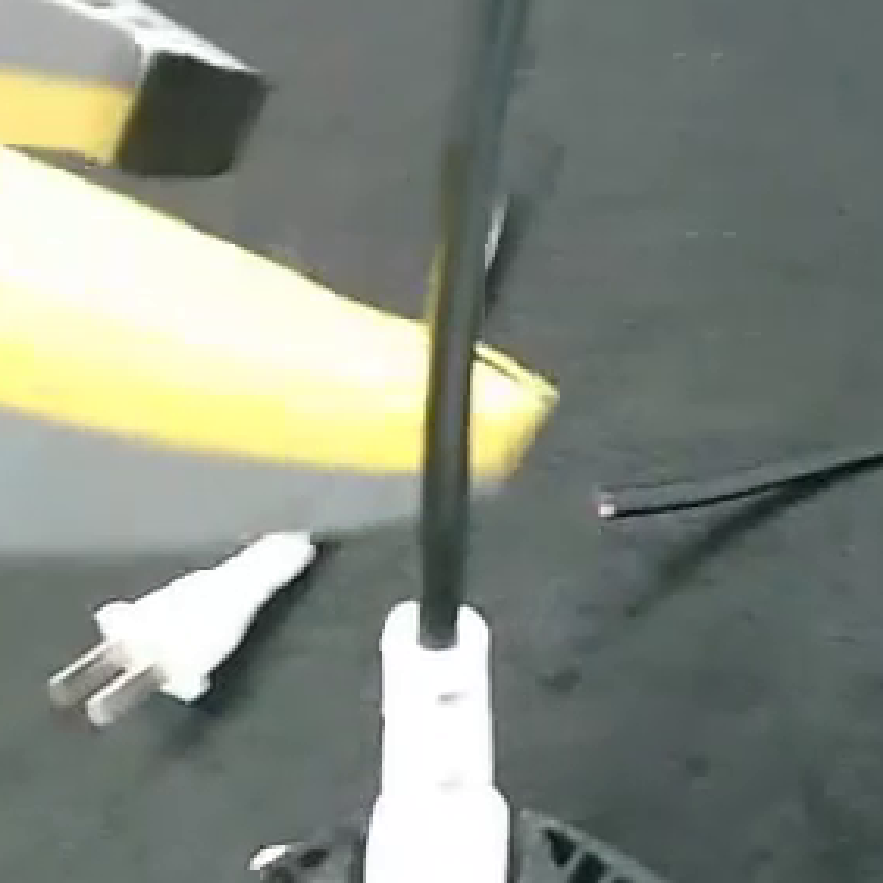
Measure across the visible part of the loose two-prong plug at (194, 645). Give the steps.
Physical size ≈ 1.9 cm
Edges: (167, 584), (210, 682)
Size in the image = √((210 - 167)² + (682 - 584)²) = 107 px
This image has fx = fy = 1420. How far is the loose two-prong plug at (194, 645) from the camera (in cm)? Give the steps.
Distance from the camera = focal length · physical size / size in the image = 1420 · 1.9 / 107 = 25.2 cm
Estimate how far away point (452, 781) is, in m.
0.119
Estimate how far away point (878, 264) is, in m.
0.299
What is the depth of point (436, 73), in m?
0.334
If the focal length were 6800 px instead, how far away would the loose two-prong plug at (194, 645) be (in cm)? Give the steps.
Distance from the camera = focal length · physical size / size in the image = 6800 · 1.9 / 107 = 120.7 cm
